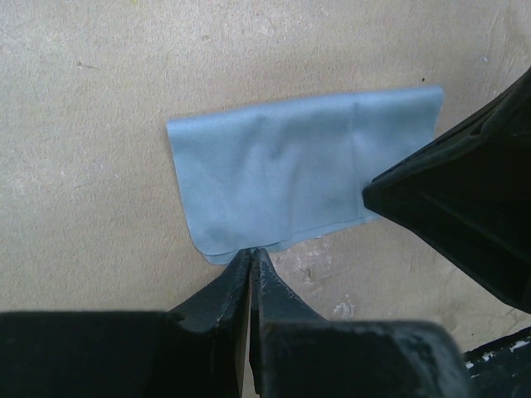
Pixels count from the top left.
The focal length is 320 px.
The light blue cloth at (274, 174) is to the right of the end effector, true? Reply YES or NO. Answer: YES.
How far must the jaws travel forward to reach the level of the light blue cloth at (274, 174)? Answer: About 3.0 cm, forward only.
